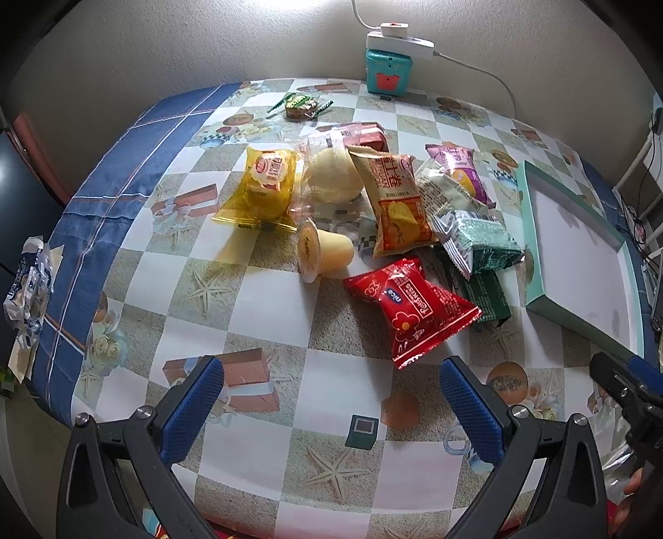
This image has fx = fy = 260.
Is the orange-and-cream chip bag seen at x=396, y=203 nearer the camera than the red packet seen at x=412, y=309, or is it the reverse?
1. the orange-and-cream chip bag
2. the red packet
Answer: 2. the red packet
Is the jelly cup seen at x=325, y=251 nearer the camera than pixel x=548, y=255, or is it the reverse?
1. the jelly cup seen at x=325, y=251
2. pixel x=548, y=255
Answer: 1. the jelly cup seen at x=325, y=251
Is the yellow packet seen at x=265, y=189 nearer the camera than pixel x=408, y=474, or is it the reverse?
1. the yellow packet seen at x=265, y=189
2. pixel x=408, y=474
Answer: 2. pixel x=408, y=474
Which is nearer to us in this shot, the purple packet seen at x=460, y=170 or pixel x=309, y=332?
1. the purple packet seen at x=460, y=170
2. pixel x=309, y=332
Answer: 2. pixel x=309, y=332
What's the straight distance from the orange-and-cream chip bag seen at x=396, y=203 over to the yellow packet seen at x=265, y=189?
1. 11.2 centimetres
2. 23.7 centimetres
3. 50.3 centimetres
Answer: 1. 11.2 centimetres
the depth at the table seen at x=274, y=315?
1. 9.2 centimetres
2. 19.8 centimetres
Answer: 2. 19.8 centimetres
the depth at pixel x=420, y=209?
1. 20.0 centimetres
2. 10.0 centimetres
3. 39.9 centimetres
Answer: 1. 20.0 centimetres
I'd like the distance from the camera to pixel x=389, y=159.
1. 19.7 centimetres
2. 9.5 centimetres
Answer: 1. 19.7 centimetres
